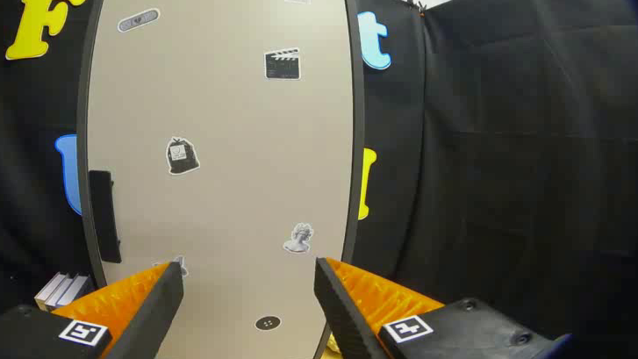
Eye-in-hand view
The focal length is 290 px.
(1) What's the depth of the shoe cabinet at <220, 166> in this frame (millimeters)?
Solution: 350 millimeters
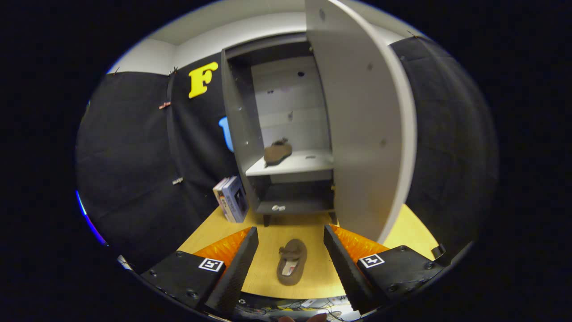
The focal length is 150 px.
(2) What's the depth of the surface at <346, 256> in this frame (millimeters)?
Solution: 86 millimeters
